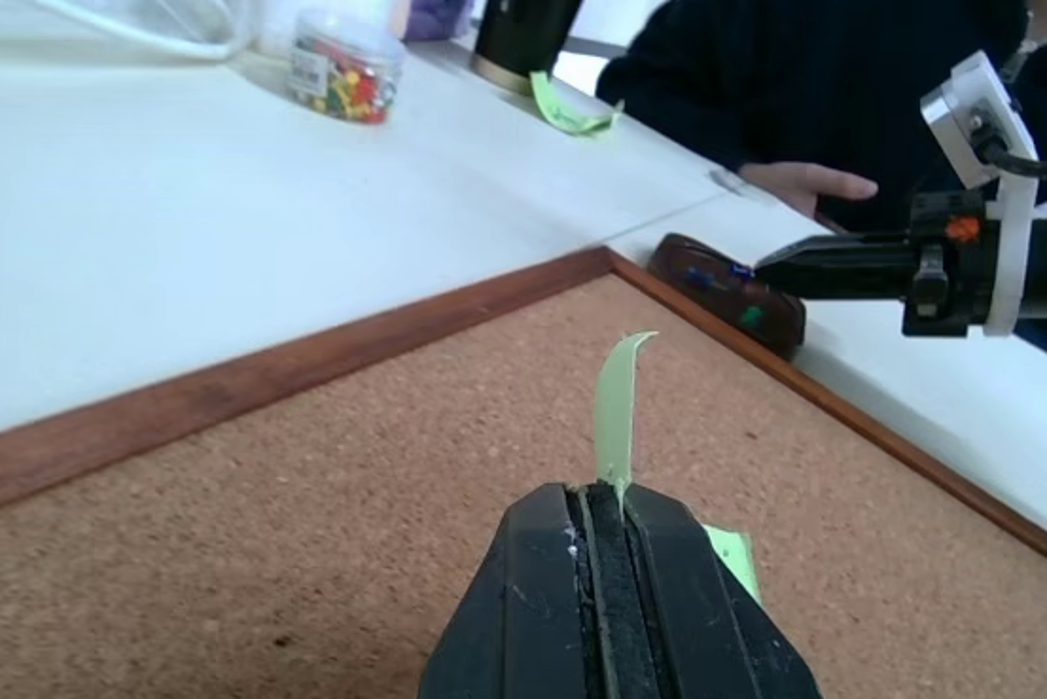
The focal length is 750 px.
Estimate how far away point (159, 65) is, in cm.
34.7
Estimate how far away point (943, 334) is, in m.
0.318
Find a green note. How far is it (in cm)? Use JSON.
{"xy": [559, 114], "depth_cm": 55.5}
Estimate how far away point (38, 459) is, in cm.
15.0
